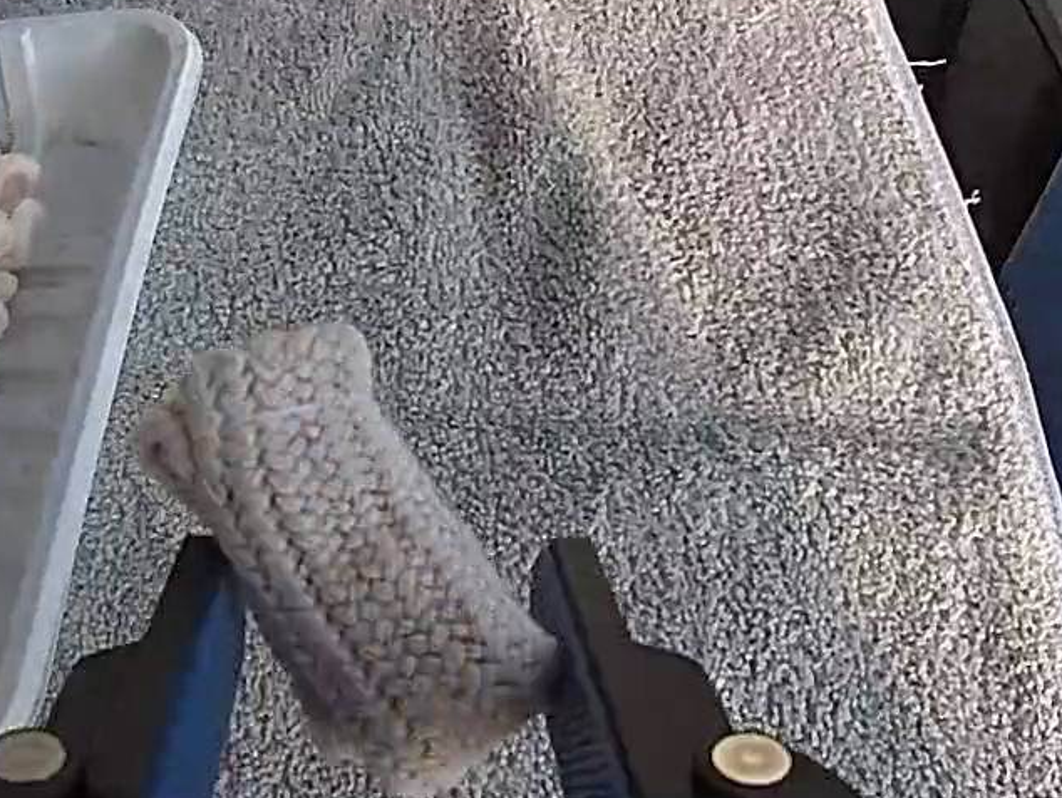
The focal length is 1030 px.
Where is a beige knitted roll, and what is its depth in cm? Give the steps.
Location: (349, 554)
Endpoints: (253, 616), (444, 496)
Size in the image = √((444 − 253)² + (616 − 496)²) = 226 px
Actual size ≈ 2.4 cm
Depth = focal length × actual size / size in the image = 1030 × 2.4 / 226 = 10.9 cm
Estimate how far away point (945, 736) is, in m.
0.160
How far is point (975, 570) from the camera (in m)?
0.177
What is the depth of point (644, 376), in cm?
21.2
